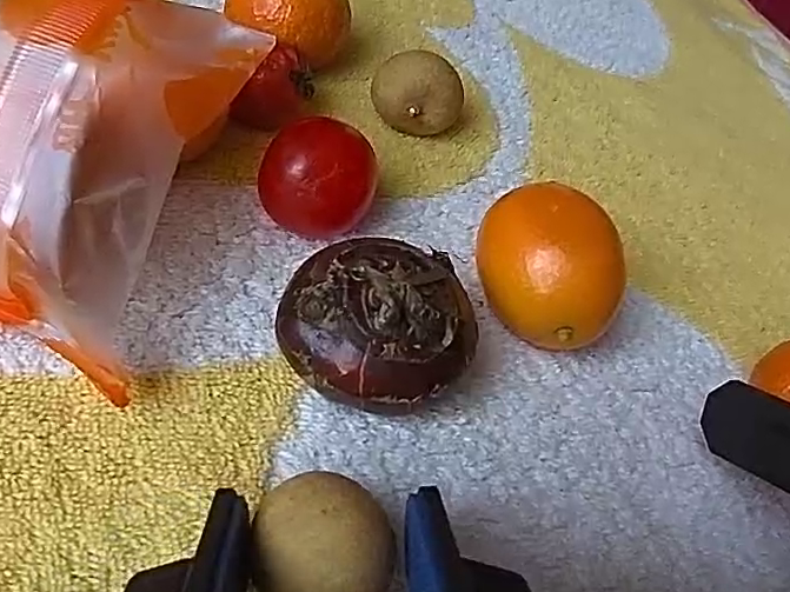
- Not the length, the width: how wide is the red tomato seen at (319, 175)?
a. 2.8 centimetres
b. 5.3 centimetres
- a
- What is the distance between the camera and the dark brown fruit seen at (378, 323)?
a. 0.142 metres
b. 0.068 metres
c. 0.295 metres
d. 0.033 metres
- a
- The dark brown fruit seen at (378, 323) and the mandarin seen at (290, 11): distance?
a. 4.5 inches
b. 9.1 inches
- a
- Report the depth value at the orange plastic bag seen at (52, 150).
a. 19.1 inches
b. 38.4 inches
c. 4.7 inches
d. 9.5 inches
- c
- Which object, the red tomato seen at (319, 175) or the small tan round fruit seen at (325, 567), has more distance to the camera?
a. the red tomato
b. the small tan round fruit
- a
